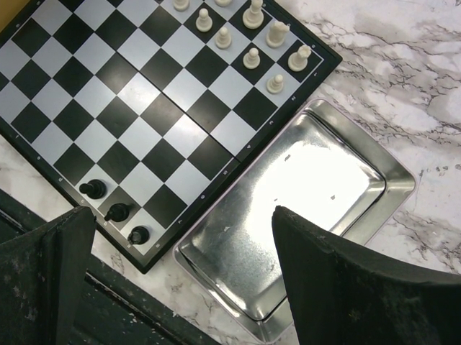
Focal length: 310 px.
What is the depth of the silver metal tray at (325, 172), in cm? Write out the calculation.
True span ≈ 20.8 cm
Opposite edges: (218, 301), (369, 137)
Span in the image = √((369 − 218)² + (301 − 137)²) = 223 px
Distance from the camera = focal length × true span ÷ span in the image = 310 × 20.8 ÷ 223 = 28.9 cm
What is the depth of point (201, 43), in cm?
30.6
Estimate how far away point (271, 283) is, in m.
0.300
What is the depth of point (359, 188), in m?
0.301
